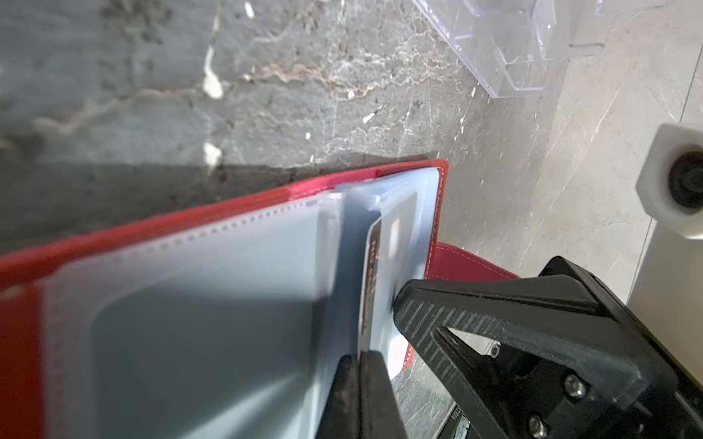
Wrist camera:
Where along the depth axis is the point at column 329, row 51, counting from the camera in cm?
I'd say 8.1 centimeters.

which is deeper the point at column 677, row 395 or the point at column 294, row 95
The point at column 677, row 395 sits farther back.

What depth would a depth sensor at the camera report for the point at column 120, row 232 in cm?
5.4 centimeters from the camera.

